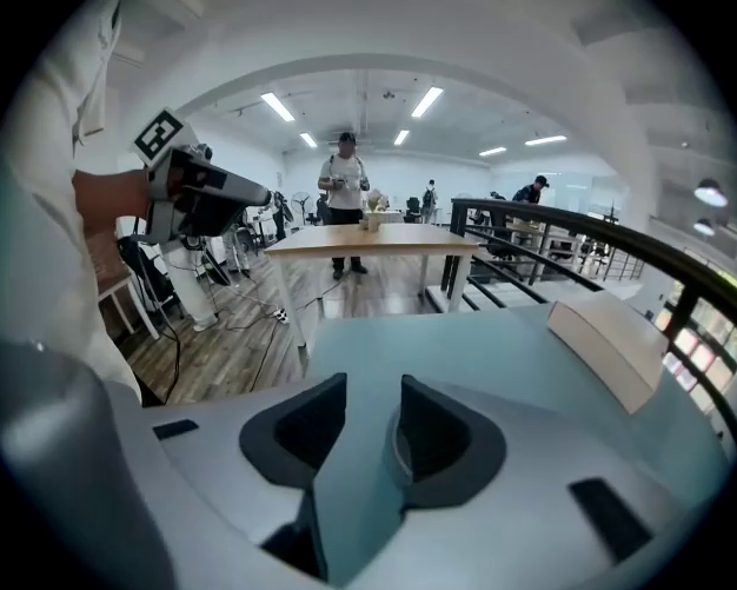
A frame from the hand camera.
Find the real distance, not the image one, between the roll at pixel [392, 448] and the surface at [237, 376]. I need it in cm. Answer in JSON. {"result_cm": 135.8}
Please tell me the depth of the roll at pixel [392, 448] as seen from the camera. I need it in cm. Answer in JSON. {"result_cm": 14.5}
Is the gap between the camera and the surface at [399, 362] smaller than 60cm? Answer in JSON. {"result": true}
Give me the range from the camera to the surface at [464, 201]. I need it in cm. Answer in JSON. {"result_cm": 113.3}
From the camera, how far is the surface at [517, 385], in cm? Answer in JSON. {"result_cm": 18.2}
In this image, is the surface at [343, 283] over 500cm away from the camera? Answer in JSON. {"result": false}
Depth to the surface at [509, 332], please. I need it in cm. Answer in JSON. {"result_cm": 27.1}
